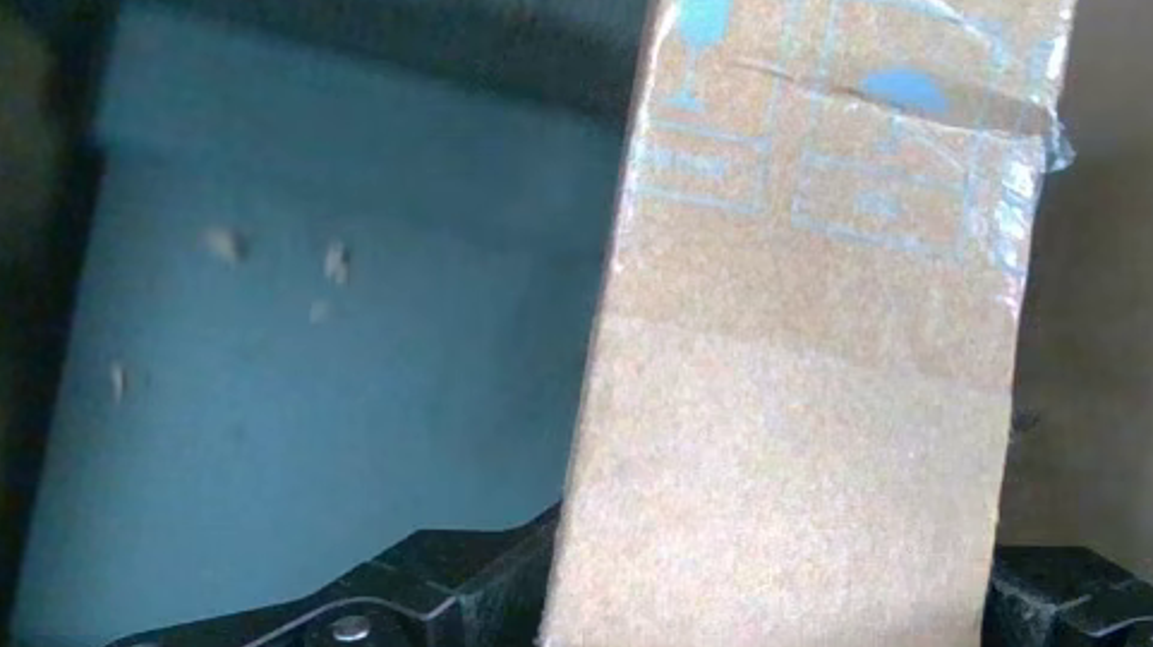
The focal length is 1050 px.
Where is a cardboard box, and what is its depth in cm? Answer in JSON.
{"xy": [792, 420], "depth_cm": 12.1}
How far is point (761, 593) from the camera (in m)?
0.120
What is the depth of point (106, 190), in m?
0.328
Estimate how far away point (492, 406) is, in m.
0.347
